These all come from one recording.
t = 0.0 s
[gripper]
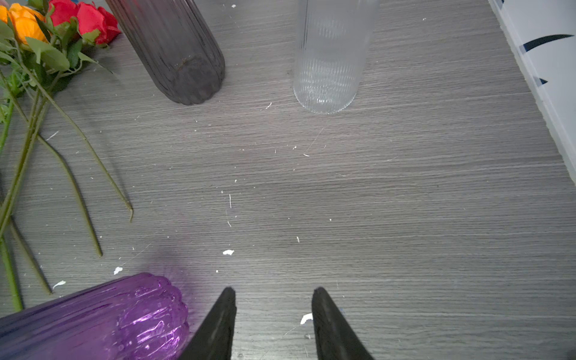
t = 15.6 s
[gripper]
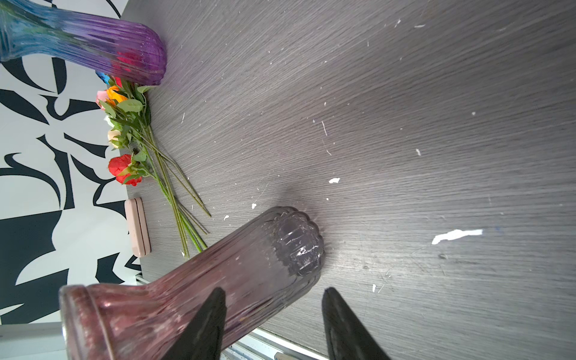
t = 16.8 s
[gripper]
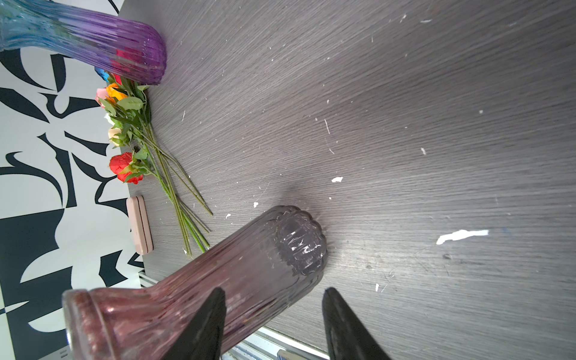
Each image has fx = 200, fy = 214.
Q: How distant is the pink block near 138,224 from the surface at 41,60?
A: 20.6 in
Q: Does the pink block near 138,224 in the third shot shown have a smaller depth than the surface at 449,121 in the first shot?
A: Nope
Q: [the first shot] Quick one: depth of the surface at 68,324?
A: 5.8 in
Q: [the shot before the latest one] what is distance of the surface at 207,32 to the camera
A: 13.4 in
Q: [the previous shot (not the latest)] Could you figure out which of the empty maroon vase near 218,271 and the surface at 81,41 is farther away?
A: The surface at 81,41
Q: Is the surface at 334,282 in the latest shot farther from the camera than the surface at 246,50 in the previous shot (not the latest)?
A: Nope
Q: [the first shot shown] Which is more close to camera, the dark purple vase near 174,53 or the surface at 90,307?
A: The surface at 90,307
